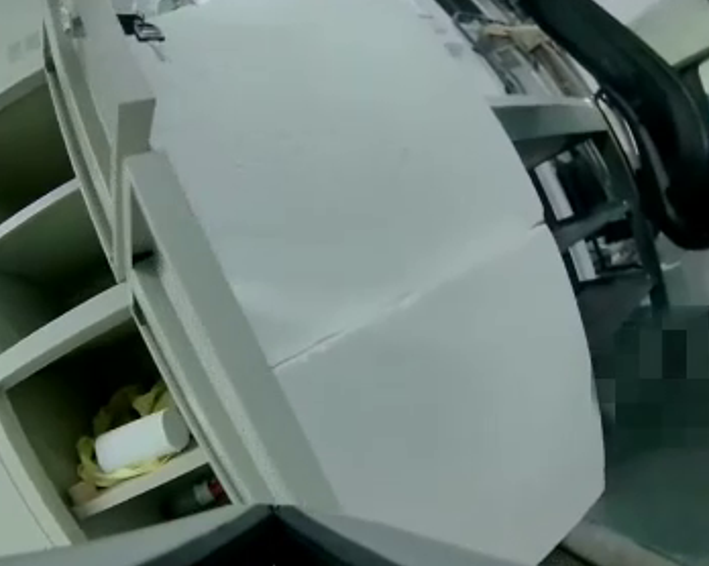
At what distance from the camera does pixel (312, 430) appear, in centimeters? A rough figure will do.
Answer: 28 centimeters
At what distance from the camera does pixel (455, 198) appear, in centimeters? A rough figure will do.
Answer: 42 centimeters
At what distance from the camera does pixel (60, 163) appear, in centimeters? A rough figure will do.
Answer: 50 centimeters
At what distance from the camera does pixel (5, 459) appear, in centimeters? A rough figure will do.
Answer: 19 centimeters
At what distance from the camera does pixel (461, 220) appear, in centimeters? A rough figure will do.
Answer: 41 centimeters
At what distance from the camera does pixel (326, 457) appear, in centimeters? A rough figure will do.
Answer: 28 centimeters
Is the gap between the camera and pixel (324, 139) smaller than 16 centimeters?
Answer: nope
